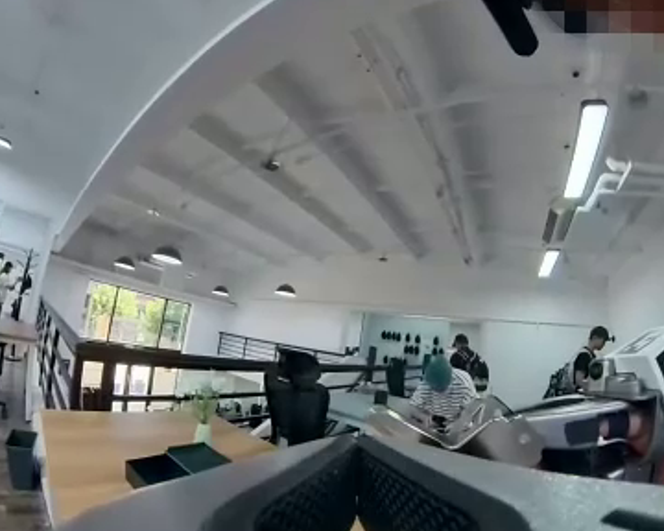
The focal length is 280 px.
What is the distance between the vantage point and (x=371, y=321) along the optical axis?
6111mm

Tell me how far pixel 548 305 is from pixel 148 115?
6.435 meters

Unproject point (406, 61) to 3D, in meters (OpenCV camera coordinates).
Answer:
(0.594, -1.723, 2.061)

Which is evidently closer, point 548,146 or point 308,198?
point 548,146

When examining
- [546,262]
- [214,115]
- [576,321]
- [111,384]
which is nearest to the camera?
[111,384]

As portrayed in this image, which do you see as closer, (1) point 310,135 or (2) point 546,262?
(1) point 310,135

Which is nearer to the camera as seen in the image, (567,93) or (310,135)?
(567,93)

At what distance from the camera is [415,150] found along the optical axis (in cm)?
314.1

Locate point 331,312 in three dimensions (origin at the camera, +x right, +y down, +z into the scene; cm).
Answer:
(-2.5, 106.9, 627.0)

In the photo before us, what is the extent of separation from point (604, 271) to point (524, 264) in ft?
5.337

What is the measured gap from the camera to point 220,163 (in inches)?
167.36

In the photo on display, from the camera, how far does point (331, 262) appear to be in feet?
21.849

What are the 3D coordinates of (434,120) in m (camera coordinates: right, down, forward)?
(0.994, -1.468, 2.570)

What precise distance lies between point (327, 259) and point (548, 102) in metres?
5.387

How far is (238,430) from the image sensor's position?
1091 mm

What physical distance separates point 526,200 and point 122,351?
14.879 ft

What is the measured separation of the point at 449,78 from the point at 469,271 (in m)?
4.284

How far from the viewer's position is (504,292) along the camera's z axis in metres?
5.119

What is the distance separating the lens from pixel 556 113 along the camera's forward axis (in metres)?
2.015

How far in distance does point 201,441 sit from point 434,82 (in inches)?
116.47

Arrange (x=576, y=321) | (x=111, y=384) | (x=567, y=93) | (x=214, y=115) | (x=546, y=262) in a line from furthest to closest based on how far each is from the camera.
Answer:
(x=576, y=321) > (x=546, y=262) > (x=214, y=115) > (x=567, y=93) > (x=111, y=384)

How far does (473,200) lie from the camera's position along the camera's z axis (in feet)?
12.465

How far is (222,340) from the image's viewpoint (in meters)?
6.782
